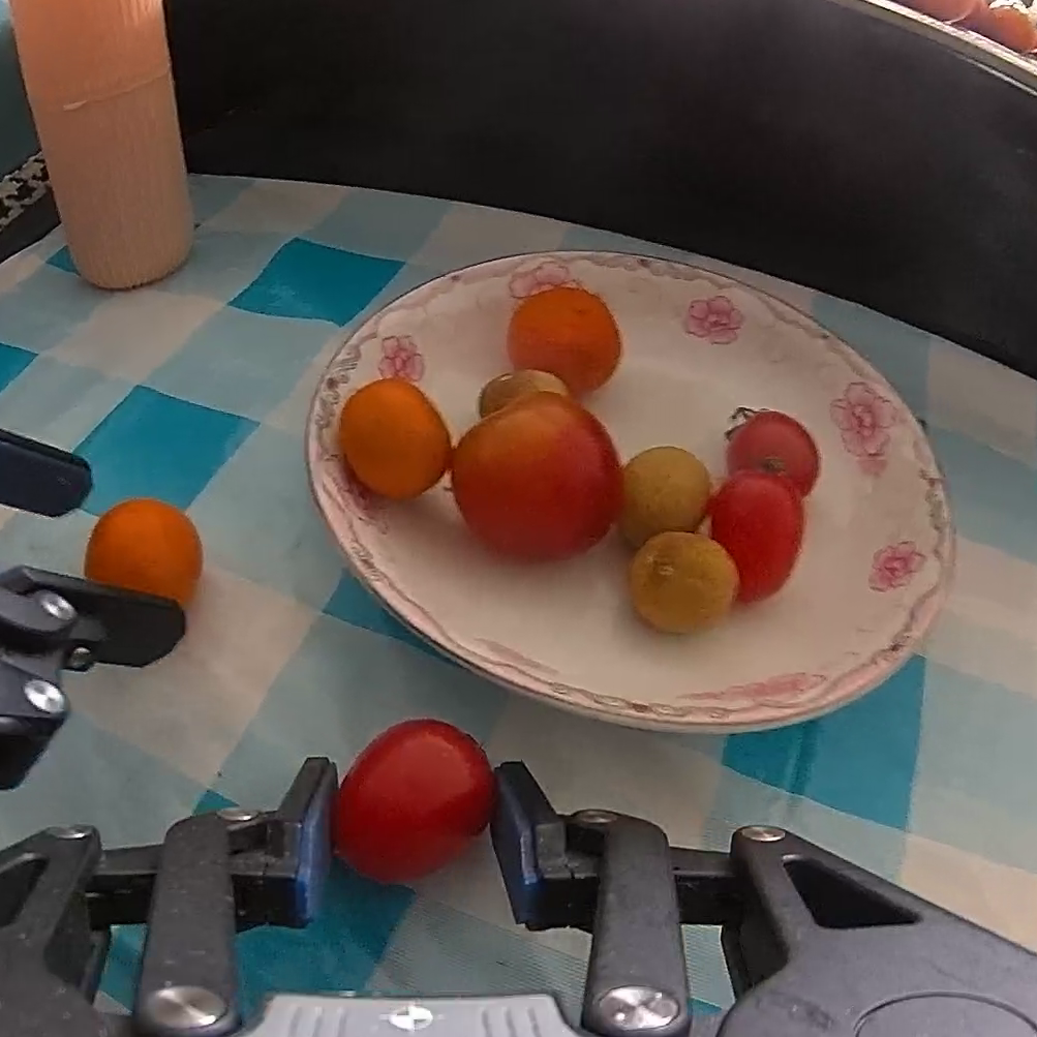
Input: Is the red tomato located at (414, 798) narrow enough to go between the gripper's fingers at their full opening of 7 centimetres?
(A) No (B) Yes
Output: B
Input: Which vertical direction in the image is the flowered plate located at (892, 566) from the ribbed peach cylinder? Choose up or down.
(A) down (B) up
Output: A
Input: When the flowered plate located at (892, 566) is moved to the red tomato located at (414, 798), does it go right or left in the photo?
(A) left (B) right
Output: A
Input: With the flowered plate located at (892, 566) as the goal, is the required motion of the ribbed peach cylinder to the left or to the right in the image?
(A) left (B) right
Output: B
